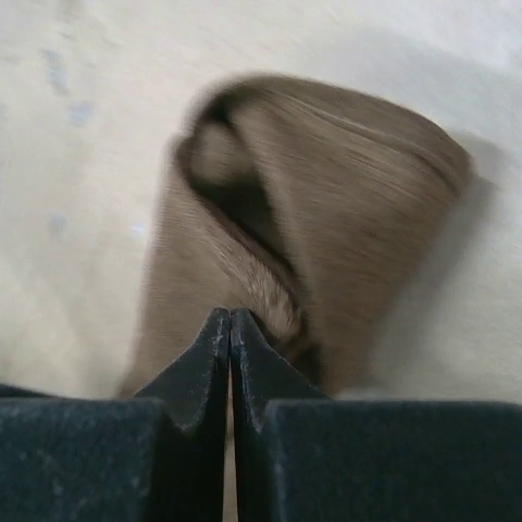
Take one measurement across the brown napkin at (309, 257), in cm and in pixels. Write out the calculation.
Real size ≈ 8.2 cm
Edges: (157, 225), (404, 278)
Size in the image = √((404 − 157)² + (278 − 225)²) = 253 px
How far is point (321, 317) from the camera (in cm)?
13.0
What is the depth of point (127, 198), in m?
0.239
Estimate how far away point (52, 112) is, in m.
0.289
